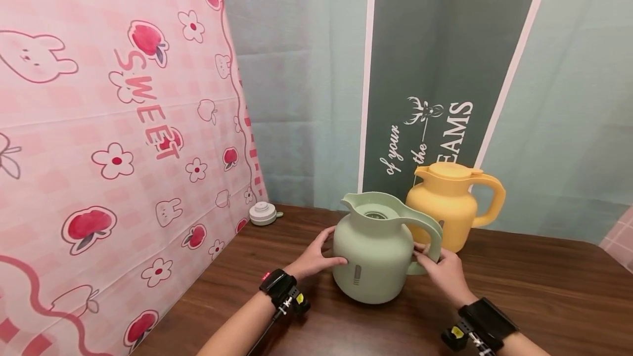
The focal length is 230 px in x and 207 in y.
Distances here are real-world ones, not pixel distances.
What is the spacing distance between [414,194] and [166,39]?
65.5 cm

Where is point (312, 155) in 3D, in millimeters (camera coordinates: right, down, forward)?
(4, -83, 729)

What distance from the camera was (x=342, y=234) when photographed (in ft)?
1.464

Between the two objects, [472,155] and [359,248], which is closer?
[359,248]

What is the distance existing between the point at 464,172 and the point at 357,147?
0.939 ft

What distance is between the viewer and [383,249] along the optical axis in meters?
0.406

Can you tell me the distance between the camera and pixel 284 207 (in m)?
0.832

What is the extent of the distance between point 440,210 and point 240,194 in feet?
1.825

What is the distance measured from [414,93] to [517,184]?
0.386 meters

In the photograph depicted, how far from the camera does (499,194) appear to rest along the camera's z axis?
1.681 ft

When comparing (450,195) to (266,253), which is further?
(266,253)

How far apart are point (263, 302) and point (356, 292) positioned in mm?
185

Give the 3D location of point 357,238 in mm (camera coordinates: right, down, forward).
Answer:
(86, 123, 421)

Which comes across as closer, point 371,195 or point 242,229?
point 371,195

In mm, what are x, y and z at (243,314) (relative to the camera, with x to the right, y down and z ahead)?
(-114, 254, 384)

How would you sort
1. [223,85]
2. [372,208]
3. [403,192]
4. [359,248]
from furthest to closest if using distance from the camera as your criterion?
[403,192], [223,85], [372,208], [359,248]

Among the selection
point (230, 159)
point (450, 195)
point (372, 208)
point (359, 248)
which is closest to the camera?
point (359, 248)

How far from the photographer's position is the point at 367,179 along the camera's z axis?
736 mm

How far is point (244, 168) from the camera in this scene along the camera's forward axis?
0.725 metres

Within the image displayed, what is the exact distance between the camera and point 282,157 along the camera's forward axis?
753 millimetres

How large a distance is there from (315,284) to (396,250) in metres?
0.235

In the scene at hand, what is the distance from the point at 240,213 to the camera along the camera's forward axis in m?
0.725

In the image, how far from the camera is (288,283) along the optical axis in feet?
1.391
